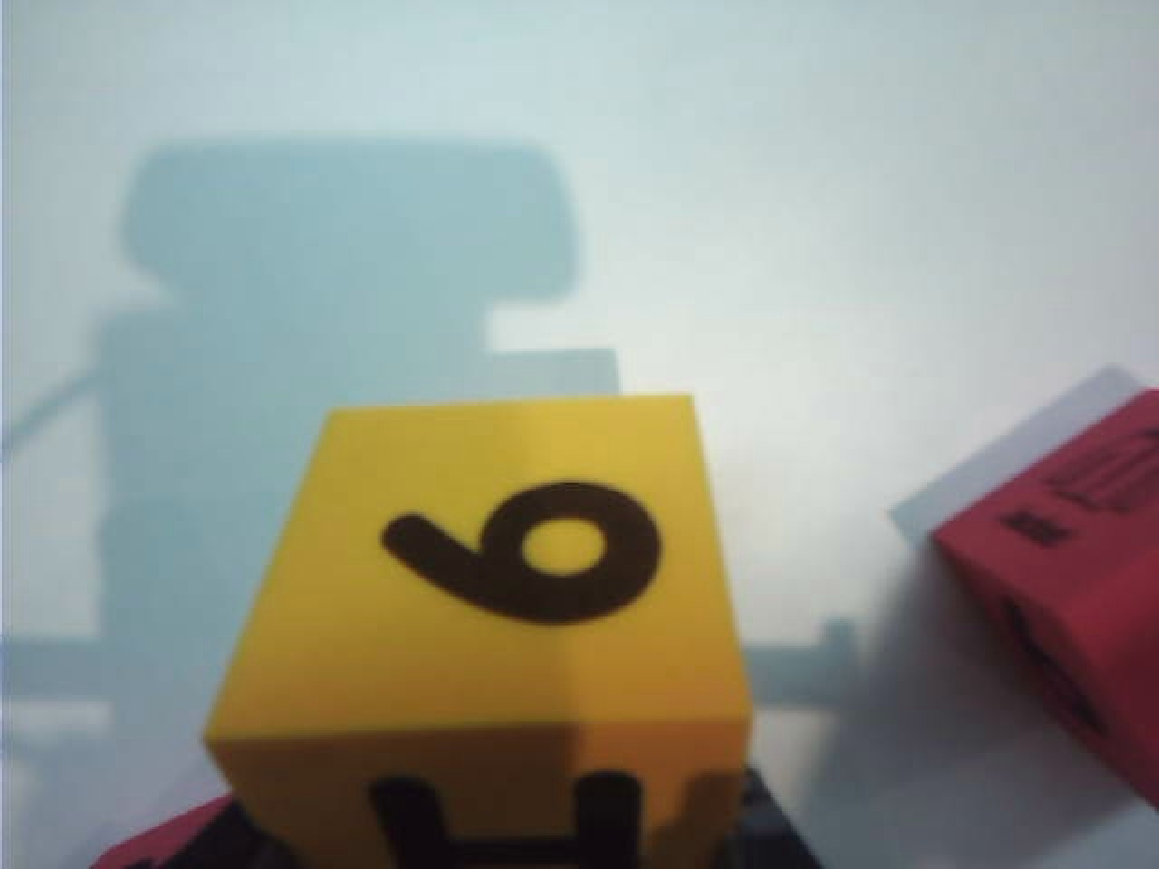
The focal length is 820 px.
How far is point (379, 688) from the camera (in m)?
0.078
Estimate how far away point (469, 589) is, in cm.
8.6
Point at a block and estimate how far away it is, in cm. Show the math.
Pixel: (489, 668)
Edge pixels: (243, 632), (734, 632)
Apparent size = 734 - 243 = 491 px
True size: about 4.9 cm
Distance = focal length * true size / apparent size = 820 * 4.9 / 491 = 8.2 cm
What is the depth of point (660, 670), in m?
0.078
